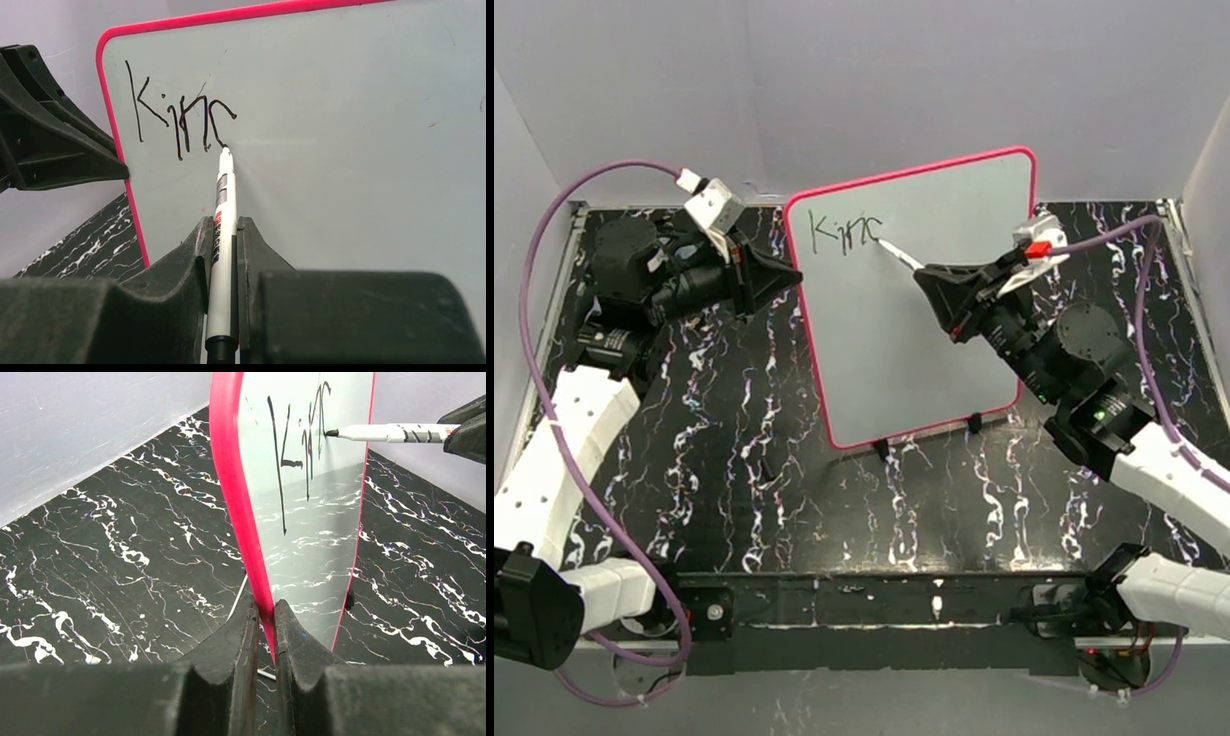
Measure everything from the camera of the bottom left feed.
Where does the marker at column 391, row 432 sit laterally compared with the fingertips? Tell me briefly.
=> 2.6 inches to the right.
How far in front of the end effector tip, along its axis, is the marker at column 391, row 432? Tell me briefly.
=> 3.4 inches forward.
